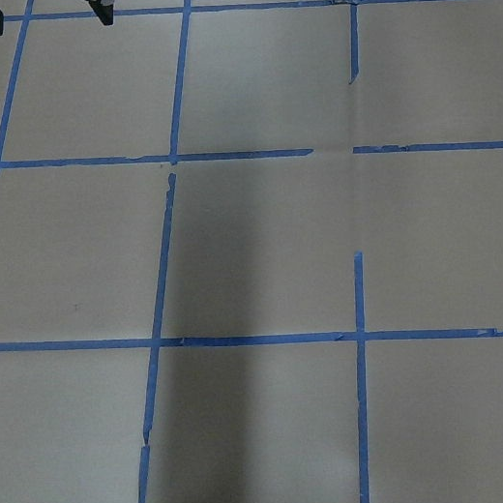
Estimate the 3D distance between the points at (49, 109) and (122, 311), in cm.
31.8
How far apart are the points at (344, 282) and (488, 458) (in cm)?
24.6
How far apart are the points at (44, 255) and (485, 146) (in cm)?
57.6
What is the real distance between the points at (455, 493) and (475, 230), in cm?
29.4
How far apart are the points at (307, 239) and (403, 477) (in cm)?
28.8
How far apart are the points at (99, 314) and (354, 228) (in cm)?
32.4
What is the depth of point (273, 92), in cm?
93.0
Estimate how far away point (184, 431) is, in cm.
75.2
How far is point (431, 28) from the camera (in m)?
0.952
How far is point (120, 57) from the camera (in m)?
0.965
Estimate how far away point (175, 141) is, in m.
0.904
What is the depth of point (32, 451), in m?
0.751
